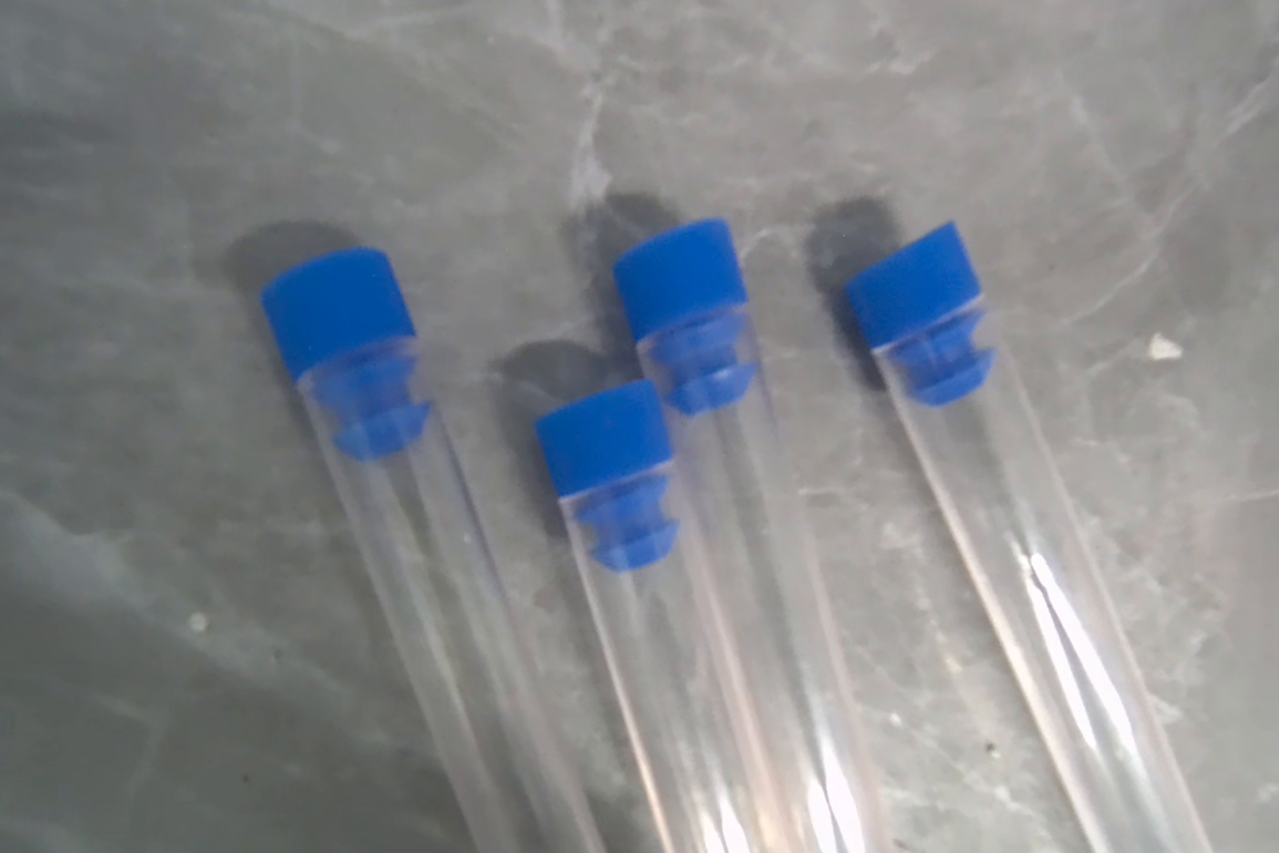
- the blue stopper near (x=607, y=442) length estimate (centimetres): 2
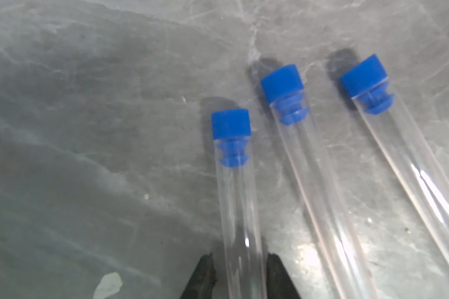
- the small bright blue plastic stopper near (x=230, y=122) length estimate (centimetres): 2
